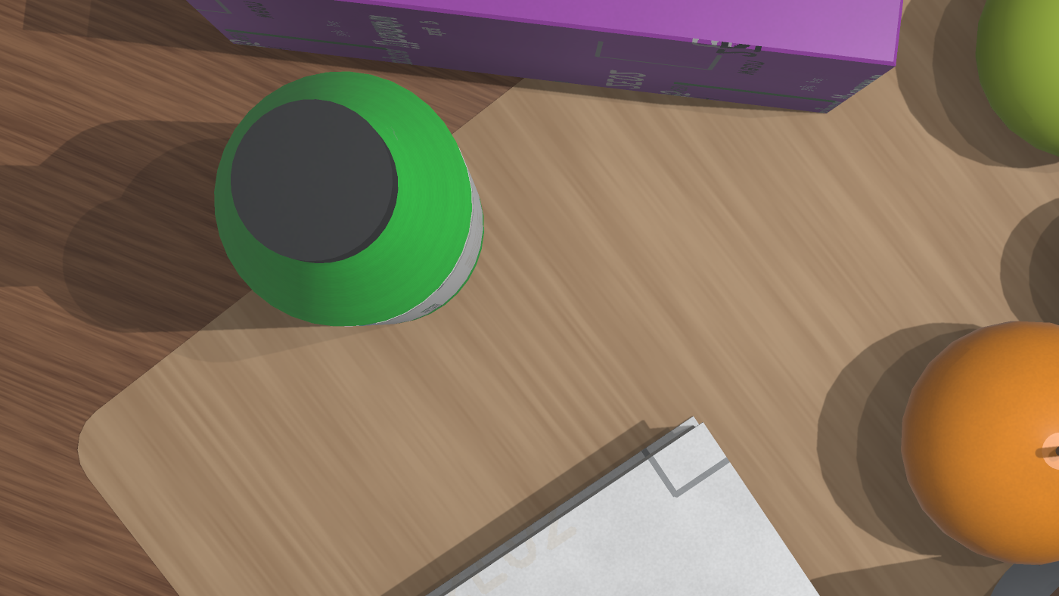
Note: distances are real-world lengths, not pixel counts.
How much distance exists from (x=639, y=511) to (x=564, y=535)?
21 millimetres

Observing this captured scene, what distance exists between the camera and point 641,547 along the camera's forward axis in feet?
1.445

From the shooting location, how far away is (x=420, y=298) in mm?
356

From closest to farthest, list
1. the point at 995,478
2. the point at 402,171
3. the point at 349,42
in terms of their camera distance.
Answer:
the point at 402,171
the point at 995,478
the point at 349,42

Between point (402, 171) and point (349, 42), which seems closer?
point (402, 171)

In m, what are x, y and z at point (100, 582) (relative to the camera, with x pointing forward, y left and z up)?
(0.468, 0.121, -0.080)

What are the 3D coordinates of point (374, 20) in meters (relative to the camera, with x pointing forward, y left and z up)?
(0.402, 0.037, 0.067)

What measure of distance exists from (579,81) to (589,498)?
4.55 inches

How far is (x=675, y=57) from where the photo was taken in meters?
0.404

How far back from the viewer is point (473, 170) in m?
0.469

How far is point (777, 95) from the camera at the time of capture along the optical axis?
1.462ft

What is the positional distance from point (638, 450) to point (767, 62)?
12.6cm

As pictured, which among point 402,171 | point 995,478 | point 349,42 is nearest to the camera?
point 402,171

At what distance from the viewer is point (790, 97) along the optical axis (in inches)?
17.55

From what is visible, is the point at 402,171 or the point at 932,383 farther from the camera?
the point at 932,383

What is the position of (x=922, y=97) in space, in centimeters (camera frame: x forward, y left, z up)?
(46.9, -11.1, 5.6)

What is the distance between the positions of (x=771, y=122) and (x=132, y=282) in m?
0.186

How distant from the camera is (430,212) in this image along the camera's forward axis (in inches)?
13.42

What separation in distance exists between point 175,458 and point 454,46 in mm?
142

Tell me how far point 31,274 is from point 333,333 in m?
0.087

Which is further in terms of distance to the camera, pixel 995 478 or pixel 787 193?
pixel 787 193

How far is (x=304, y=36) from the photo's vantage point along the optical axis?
17.33 inches

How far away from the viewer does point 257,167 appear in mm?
307
